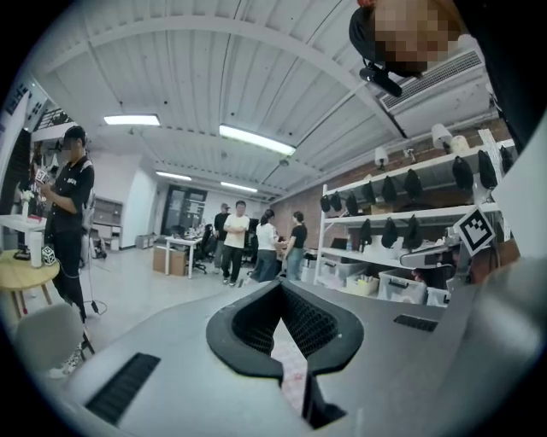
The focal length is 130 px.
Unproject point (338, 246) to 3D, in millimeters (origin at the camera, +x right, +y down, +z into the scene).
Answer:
(937, 436, 1807)

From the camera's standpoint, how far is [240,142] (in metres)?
2.384

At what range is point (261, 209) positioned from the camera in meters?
5.460

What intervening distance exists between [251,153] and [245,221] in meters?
1.568

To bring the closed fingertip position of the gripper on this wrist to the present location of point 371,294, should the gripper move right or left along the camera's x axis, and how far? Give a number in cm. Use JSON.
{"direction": "right", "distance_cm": 100.6}

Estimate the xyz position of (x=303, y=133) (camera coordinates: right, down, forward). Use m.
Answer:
(0.470, -1.444, 1.969)

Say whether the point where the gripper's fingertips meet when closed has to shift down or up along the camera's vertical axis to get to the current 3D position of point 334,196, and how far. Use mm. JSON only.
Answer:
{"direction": "up", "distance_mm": 333}

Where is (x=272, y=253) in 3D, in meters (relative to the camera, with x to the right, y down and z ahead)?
(-0.070, 0.596, 2.099)

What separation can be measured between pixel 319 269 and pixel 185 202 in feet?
16.785

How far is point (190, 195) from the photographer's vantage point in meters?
4.500

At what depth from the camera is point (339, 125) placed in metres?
1.639

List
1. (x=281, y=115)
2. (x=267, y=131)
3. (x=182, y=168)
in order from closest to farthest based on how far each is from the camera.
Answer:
1. (x=281, y=115)
2. (x=267, y=131)
3. (x=182, y=168)

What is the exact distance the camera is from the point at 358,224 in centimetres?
151.6

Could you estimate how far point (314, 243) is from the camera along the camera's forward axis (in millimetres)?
2888

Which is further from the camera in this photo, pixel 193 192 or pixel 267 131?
pixel 193 192

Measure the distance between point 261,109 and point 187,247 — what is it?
3.283 m

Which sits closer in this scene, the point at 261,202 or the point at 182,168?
the point at 182,168

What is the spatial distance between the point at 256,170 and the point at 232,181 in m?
1.124

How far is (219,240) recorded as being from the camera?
2.828 metres

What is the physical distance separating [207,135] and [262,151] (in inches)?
47.32

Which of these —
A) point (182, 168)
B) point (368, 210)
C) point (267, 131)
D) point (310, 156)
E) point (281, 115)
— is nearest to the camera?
point (368, 210)

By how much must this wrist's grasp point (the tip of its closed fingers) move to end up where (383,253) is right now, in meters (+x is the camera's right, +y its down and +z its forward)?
(1.000, 0.285, 0.883)

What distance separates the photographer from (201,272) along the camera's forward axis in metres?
2.574

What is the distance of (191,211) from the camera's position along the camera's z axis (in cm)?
447.0

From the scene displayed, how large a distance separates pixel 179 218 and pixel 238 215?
359.6cm

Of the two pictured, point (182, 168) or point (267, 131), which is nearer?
point (267, 131)

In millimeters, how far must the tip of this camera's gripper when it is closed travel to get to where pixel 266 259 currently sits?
2068
